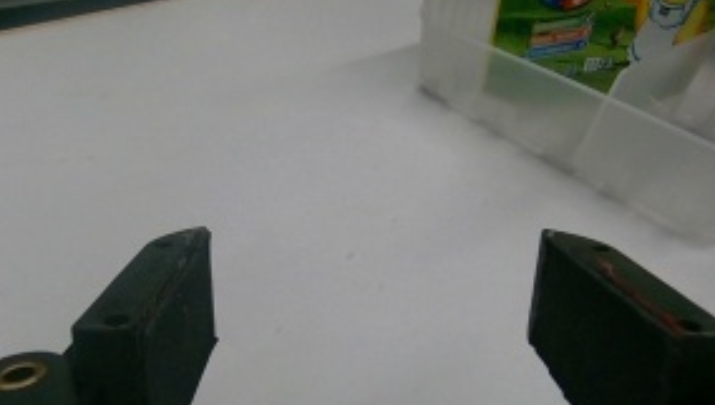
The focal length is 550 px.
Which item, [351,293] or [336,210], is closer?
[351,293]

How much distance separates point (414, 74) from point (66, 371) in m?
0.37

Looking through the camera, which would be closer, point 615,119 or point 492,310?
point 492,310

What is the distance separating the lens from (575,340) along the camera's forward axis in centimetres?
9.2

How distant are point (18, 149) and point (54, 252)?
90 millimetres

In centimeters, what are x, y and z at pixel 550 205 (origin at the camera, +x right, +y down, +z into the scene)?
(10.3, 0.2, 30.3)

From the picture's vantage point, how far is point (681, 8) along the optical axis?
1.100 feet

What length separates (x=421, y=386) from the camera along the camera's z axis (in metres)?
0.20

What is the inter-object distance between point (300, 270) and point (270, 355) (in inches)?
1.86

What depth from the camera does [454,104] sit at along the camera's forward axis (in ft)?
1.21

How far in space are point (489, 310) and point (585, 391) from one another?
0.494ft

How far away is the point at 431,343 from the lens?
0.22 m

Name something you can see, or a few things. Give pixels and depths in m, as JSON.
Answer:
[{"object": "container", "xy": [640, 149], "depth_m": 0.285}]

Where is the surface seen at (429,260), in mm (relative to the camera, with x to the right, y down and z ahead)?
(33, 27, 259)

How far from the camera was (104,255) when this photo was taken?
0.23 meters

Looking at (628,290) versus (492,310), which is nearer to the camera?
(628,290)

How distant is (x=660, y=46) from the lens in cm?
34.6

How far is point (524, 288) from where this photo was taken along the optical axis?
252 mm
